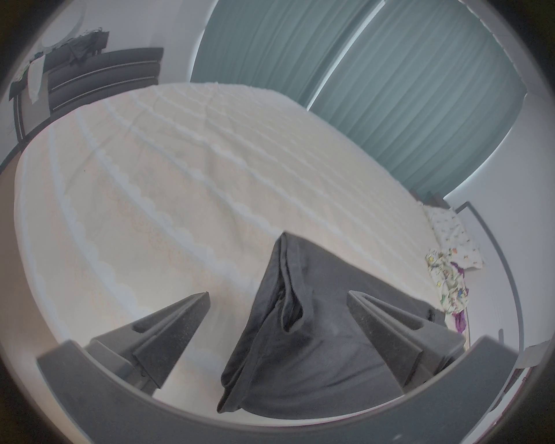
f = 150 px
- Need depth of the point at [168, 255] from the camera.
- ~11.8 cm
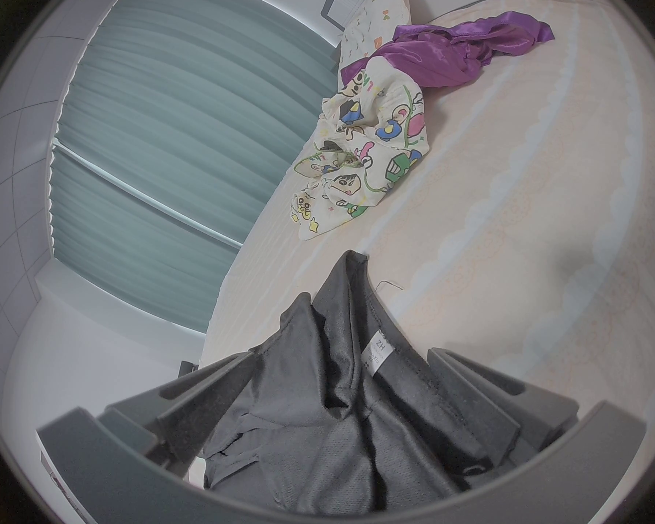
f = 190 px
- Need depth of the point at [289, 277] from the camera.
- ~30.8 cm
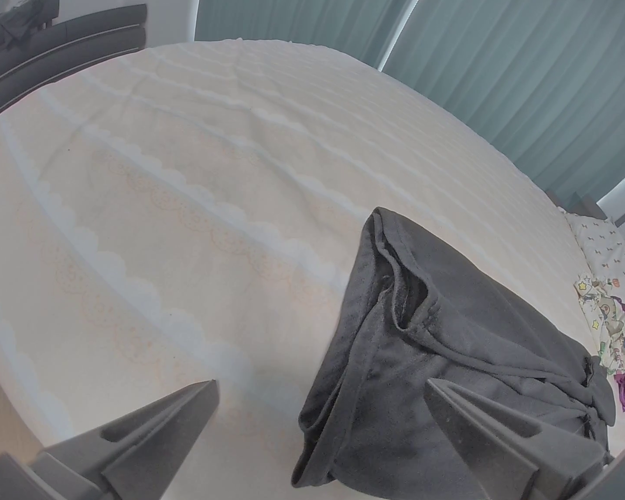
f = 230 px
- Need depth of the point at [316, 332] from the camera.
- ~11.9 cm
